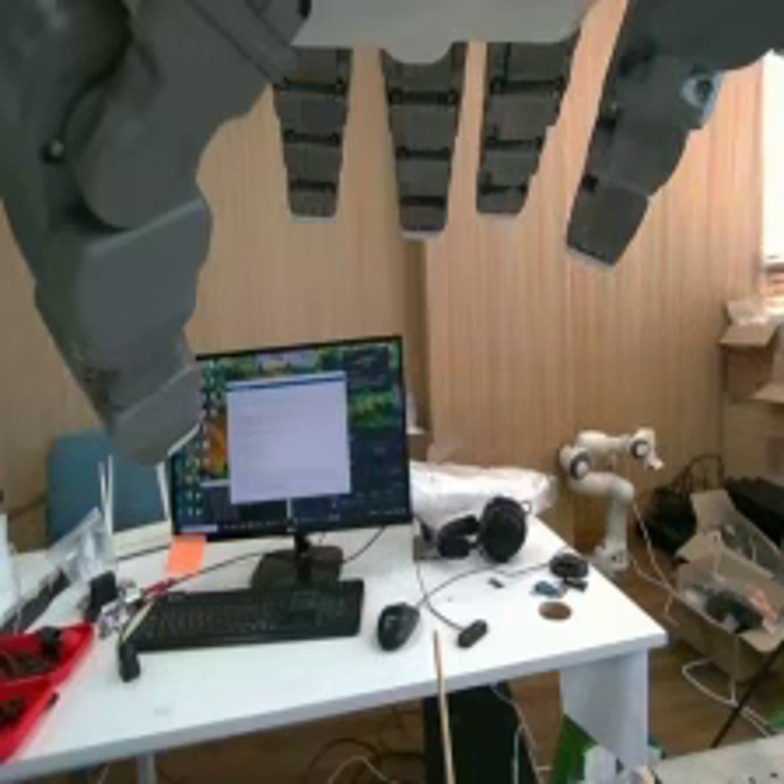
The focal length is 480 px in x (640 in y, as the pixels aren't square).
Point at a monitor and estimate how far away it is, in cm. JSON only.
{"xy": [299, 442], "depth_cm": 110.6}
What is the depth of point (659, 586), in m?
2.534
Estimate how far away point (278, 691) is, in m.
0.766
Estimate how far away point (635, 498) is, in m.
2.890
